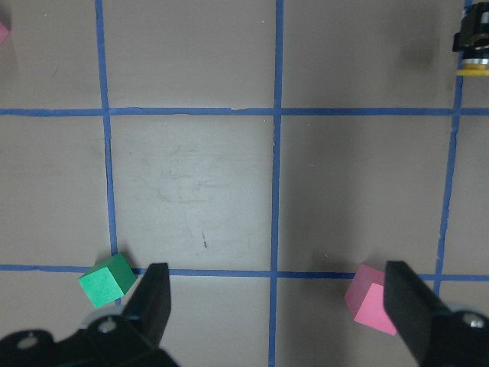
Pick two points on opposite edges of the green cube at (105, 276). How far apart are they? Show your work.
Physical size ≈ 5.6 cm
Edges: (98, 263), (116, 298)
Size in pixels = √((116 - 98)² + (298 - 263)²) = 39 px
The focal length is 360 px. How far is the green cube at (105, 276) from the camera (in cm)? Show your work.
Distance = focal length × physical size / size in pixels = 360 × 5.6 / 39 = 51.7 cm
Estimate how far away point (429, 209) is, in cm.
50.6
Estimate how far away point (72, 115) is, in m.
0.50
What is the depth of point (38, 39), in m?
0.49
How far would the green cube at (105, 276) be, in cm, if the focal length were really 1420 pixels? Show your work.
Distance = focal length × physical size / size in pixels = 1420 × 5.6 / 39 = 203.9 cm
